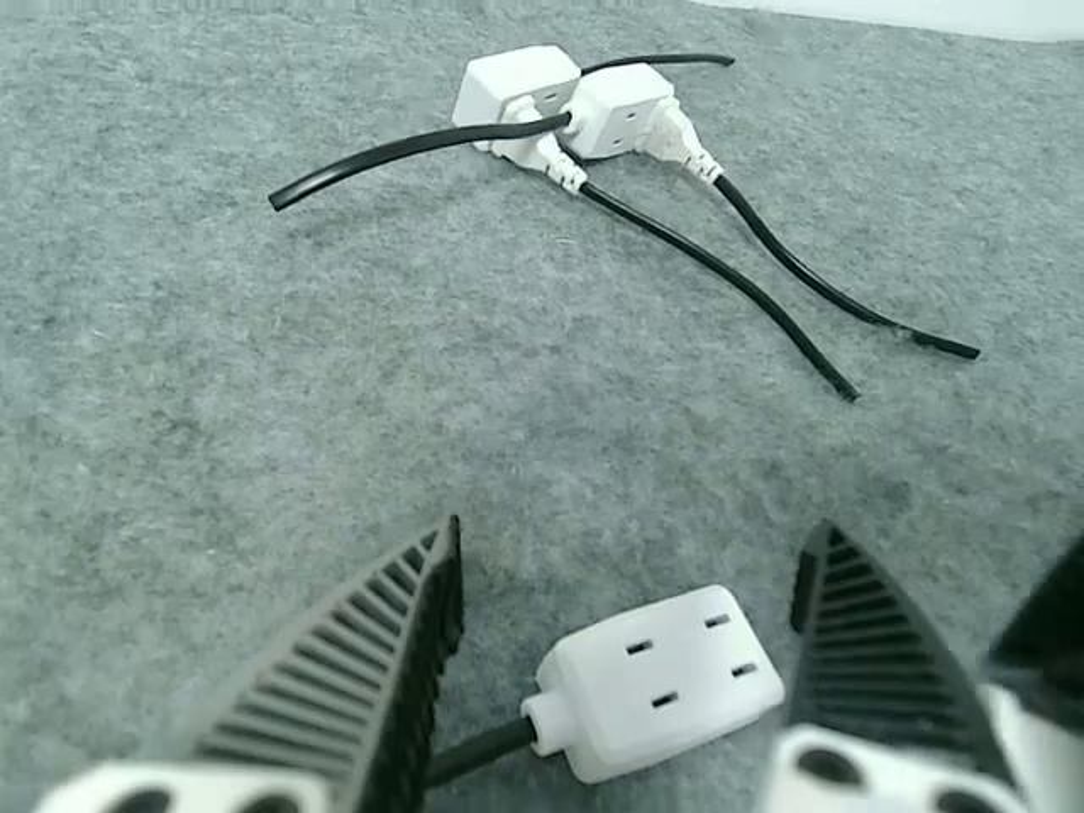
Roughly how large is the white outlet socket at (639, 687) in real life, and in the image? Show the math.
True span ≈ 5.6 cm
Opposite edges: (534, 730), (758, 640)
Apparent span = √((758 − 534)² + (730 − 640)²) = 241 px
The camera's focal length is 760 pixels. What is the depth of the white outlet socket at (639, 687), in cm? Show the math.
Depth = focal length × true span / apparent span = 760 × 5.6 / 241 = 17.7 cm
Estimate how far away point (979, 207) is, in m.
0.387
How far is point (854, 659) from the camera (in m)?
0.090
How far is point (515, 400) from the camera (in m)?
0.230
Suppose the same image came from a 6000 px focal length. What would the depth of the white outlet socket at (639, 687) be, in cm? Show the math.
Depth = focal length × true span / apparent span = 6000 × 5.6 / 241 = 139.4 cm
